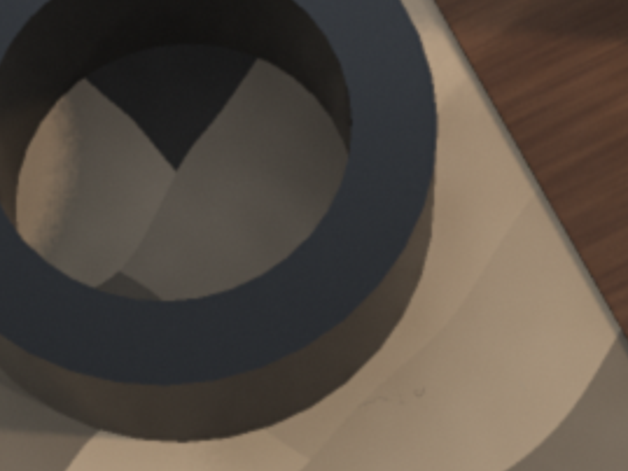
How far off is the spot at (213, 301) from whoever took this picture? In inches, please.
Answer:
About 20.5in.
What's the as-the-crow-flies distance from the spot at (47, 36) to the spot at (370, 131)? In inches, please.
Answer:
About 3.0in.
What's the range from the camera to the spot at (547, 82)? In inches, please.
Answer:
About 22.9in.
